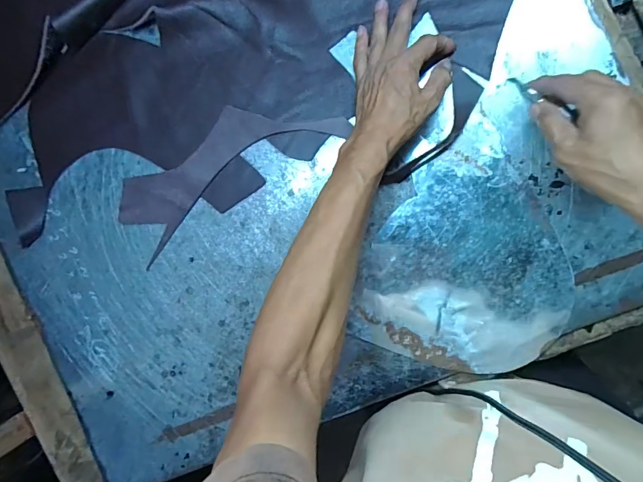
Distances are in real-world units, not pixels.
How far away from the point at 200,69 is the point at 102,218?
226 millimetres

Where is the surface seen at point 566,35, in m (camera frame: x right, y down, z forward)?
(0.247, -0.208, 0.399)

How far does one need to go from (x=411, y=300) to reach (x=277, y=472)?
0.895 feet

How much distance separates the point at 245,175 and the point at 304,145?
0.080 m

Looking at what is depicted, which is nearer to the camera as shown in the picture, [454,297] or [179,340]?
[454,297]

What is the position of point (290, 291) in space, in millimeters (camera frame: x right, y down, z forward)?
(-25, 40, 314)

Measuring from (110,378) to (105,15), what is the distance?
17.72 inches

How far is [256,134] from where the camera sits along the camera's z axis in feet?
1.521

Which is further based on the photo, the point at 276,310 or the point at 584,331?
the point at 584,331

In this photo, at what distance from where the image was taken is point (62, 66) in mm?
472

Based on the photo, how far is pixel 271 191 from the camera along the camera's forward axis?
0.469m

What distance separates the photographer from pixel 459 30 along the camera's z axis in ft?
1.382

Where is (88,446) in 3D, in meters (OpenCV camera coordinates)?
(-0.319, 0.282, 0.540)

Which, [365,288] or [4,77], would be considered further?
[4,77]

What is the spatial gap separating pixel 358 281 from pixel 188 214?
0.736 ft

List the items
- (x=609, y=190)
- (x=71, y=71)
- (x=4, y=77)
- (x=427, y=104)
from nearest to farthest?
(x=609, y=190)
(x=427, y=104)
(x=71, y=71)
(x=4, y=77)

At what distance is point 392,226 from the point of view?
0.448 meters

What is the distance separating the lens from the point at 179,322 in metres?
0.507

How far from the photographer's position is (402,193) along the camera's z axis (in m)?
0.445

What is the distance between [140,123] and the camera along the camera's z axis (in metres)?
0.485

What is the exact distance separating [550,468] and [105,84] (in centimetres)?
57.4

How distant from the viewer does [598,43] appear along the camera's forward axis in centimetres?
39.3

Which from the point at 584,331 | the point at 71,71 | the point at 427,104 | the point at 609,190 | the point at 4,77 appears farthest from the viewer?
the point at 4,77
